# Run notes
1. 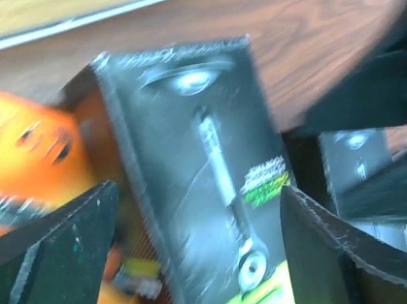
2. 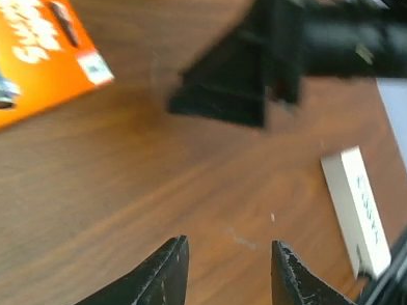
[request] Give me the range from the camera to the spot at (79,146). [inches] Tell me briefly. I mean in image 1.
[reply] The camera is separated from the spot at (79,146) by 8.4in.
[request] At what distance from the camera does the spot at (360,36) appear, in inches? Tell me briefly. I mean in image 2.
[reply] The spot at (360,36) appears at a camera distance of 10.6in.
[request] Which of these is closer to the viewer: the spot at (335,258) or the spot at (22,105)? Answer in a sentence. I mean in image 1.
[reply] Measured from the camera, the closer of the spot at (335,258) and the spot at (22,105) is the spot at (335,258).
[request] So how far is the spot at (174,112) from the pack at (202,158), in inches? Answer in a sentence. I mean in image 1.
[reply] The spot at (174,112) and the pack at (202,158) sit about 1.1in from each other.
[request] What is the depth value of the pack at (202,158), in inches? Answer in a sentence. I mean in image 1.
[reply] The camera sees the pack at (202,158) at a depth of 7.6in.
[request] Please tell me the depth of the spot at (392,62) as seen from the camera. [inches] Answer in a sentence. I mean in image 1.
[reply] The camera's distance to the spot at (392,62) comes out to 8.3in.
